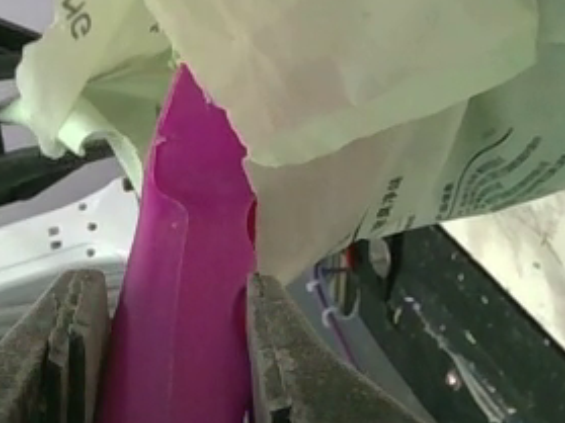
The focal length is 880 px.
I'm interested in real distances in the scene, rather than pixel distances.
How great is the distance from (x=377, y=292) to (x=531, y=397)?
0.175 metres

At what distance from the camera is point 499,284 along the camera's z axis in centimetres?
48.3

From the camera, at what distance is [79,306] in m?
0.119

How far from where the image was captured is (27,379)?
9.2cm

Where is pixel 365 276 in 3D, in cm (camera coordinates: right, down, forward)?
(5.8, 4.6, 64.0)

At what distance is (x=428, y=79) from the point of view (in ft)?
0.613

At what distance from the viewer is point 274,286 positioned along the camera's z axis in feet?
0.433

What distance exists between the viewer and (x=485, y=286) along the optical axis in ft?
1.624

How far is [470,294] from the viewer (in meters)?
0.512

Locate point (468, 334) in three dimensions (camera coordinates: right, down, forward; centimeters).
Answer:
(10.5, 7.0, 51.8)

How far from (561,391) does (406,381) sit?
170mm

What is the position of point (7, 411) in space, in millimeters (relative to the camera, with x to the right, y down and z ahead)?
(-26, 19, 82)

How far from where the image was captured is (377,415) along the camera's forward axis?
3.38 inches

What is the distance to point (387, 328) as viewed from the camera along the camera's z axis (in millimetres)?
618
